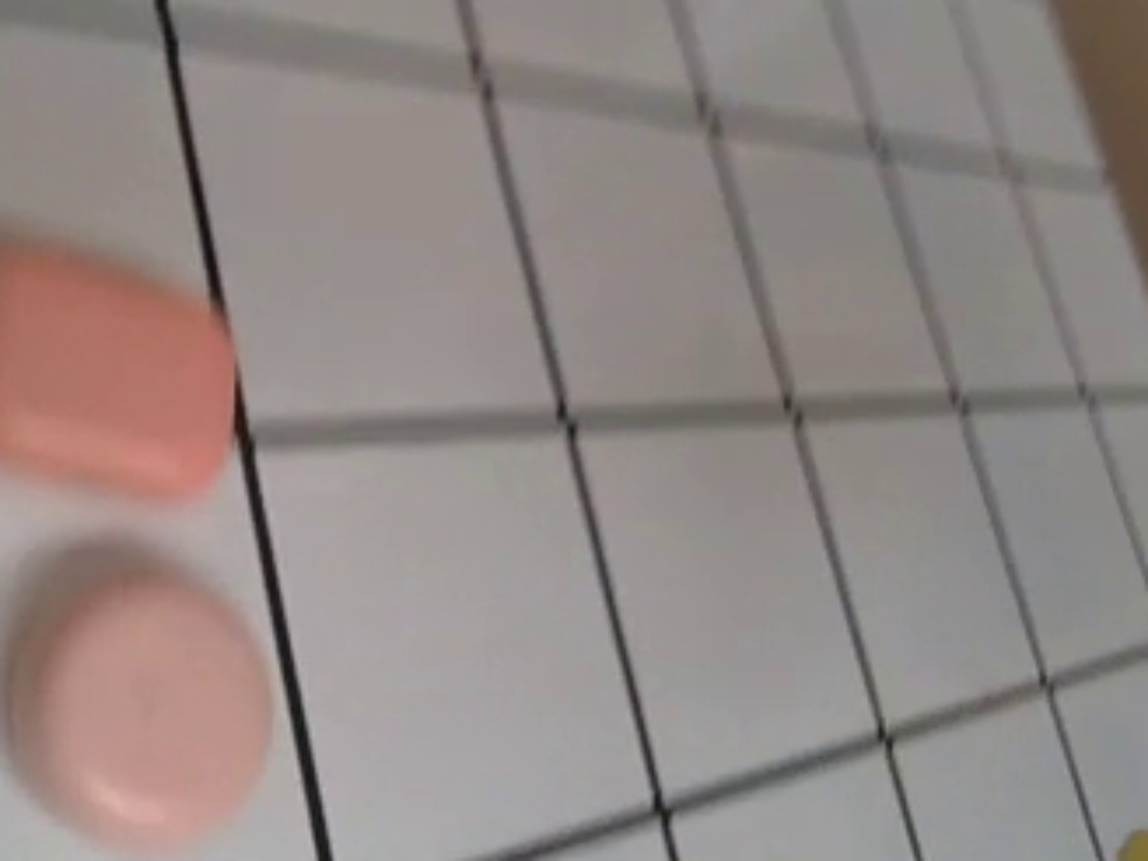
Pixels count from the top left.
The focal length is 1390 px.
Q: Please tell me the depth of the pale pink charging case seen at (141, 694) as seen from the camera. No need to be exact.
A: Approx. 25 cm.
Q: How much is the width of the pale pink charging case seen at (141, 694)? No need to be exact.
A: Approx. 5 cm.
